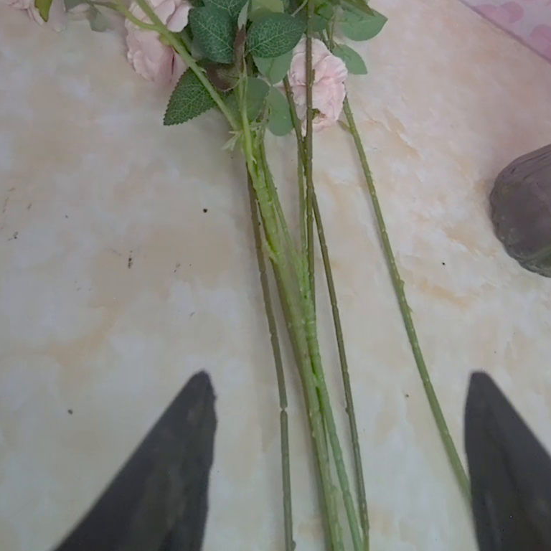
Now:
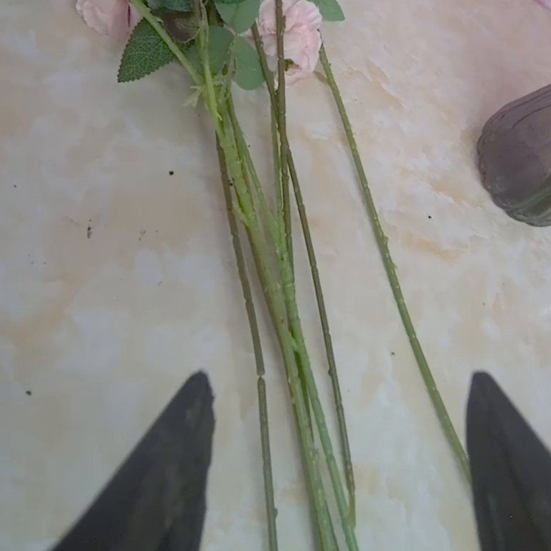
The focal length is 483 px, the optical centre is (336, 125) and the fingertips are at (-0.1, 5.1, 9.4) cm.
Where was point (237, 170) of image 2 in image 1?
[268, 210]
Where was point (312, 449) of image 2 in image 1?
[329, 484]
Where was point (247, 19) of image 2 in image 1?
[280, 71]
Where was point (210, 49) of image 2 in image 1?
[248, 98]
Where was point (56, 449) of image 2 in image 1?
[92, 467]
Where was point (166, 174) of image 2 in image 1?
[200, 211]
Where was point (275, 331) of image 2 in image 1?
[297, 366]
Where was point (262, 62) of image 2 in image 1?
[292, 110]
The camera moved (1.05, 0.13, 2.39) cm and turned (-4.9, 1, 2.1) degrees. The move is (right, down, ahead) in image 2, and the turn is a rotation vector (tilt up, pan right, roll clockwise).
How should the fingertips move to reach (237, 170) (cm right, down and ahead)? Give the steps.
Same point in image 1: (268, 210)
Lens distortion: small
Corrected for the turn = (268, 210) rotated by (4.9, -1, -2.1) degrees = (263, 171)
Parallax in x = 263 - 237 = 26 px
Pixels from centre = 263 - 336 = -73 px
Depth = (focal length * move right - pixels from centre * move ahead) / parallax = (483 * 1.05 - (-73) * 2.39) / 26 = (507.15 - (-174.47)) / 26 = 681.62 / 26 = 26.2 cm
Right of the camera = (x - centre x) * depth / focal length = (237 - 336) * 26.2 / 483 = -5.4 cm
Down from the camera = (y - centre y) * depth / focal length = (170 - 125) * 26.2 / 483 = 2.4 cm
Offset = (right, down, depth) - fingertips = (-5.4, 2.4, 26.2) - (-0.1, 5.1, 9.4) = (-5.3, -2.7, 16.8) cm
Is that point where the fingertips would close? no
